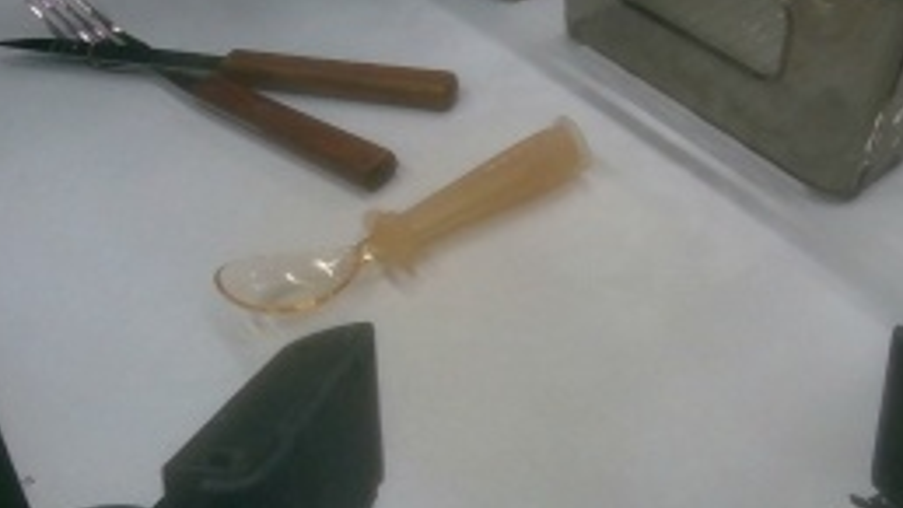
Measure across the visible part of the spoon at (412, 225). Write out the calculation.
Physical size ~ 12.7 cm
Endpoints: (236, 302), (586, 151)
Size in pixels = sqrt((586 - 236)**2 + (302 - 151)**2) = 381 px
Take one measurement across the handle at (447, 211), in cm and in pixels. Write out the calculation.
Physical size ~ 8.3 cm
Endpoints: (367, 251), (584, 144)
Size in pixels = sqrt((584 - 367)**2 + (251 - 144)**2) = 242 px
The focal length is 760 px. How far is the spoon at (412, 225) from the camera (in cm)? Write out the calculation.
Distance = focal length * physical size / size in pixels = 760 * 12.7 / 381 = 25.3 cm
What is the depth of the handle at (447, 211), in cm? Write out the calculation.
Distance = focal length * physical size / size in pixels = 760 * 8.3 / 242 = 26.1 cm
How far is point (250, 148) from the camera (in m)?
0.288
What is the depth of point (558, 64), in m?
0.319
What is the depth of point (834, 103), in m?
0.236
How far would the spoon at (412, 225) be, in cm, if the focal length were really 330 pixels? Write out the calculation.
Distance = focal length * physical size / size in pixels = 330 * 12.7 / 381 = 11.0 cm
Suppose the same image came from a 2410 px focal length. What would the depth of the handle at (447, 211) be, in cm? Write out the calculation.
Distance = focal length * physical size / size in pixels = 2410 * 8.3 / 242 = 82.7 cm
